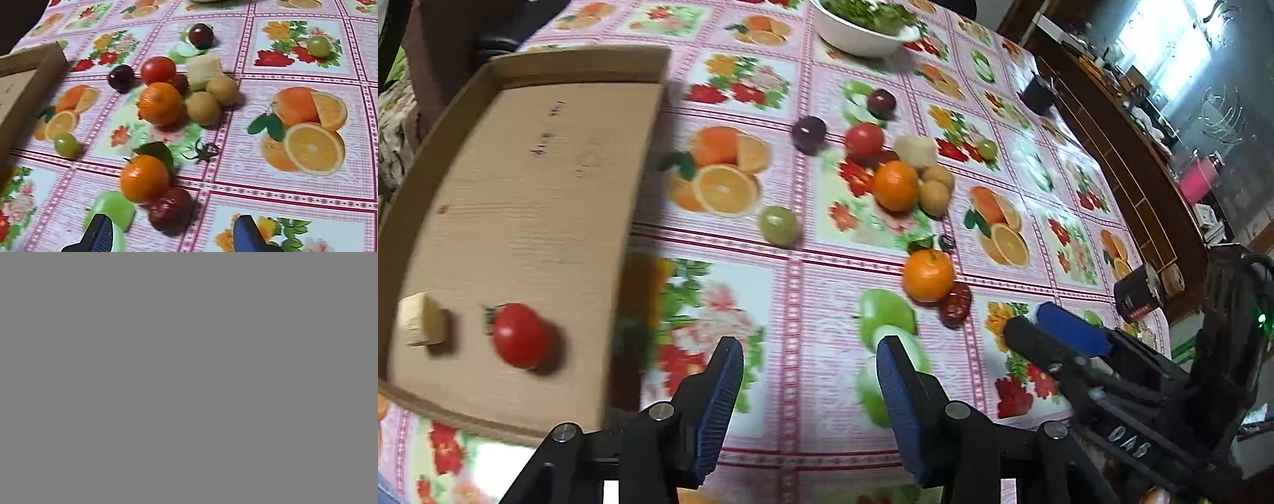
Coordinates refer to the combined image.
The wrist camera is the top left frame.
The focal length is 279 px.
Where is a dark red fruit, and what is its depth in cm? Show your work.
Pixel: (171, 209)
Opposite edges: (156, 229), (190, 195)
Apparent size = √((190 − 156)² + (229 − 195)²) = 48 px
True size ≈ 3.1 cm
Depth = focal length × true size / apparent size = 279 × 3.1 / 48 = 18.0 cm
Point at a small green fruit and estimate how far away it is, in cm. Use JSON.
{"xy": [318, 46], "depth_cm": 23.0}
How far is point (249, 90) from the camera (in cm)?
23.8
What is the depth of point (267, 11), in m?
0.31
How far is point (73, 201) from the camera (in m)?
0.21
